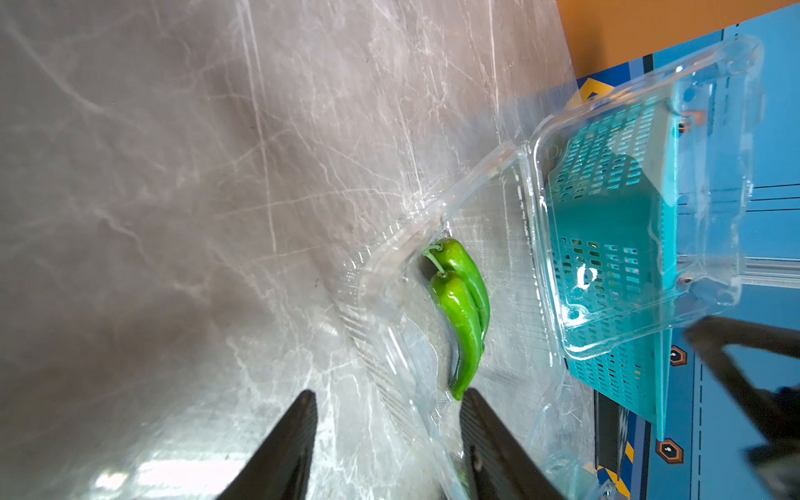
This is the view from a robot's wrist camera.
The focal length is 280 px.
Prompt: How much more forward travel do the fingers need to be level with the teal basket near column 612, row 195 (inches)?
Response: 6.5

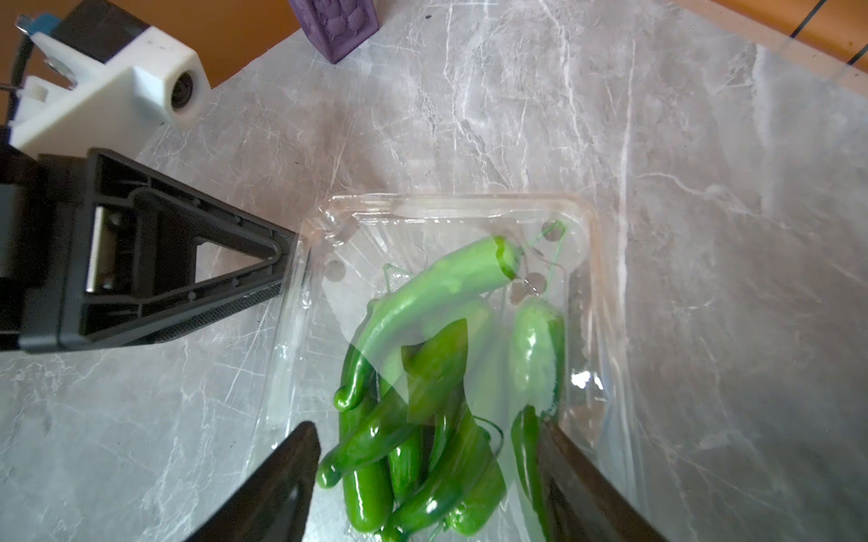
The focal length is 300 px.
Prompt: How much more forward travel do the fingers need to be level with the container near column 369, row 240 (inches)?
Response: 5.1

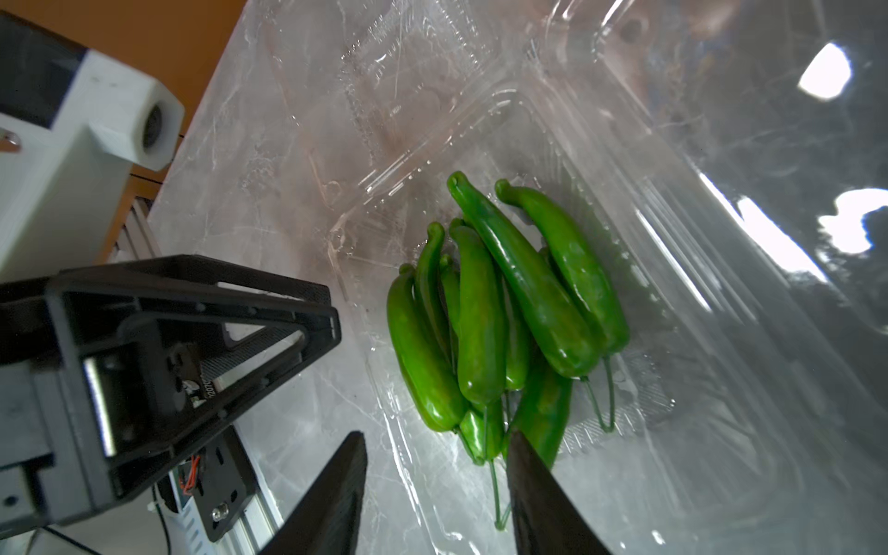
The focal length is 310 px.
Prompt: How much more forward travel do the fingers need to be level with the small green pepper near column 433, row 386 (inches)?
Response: 1.7

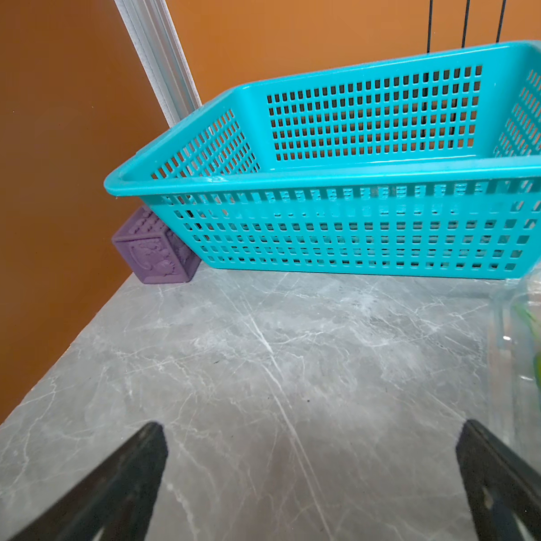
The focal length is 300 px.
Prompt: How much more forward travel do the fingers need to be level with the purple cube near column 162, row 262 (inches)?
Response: 7.8

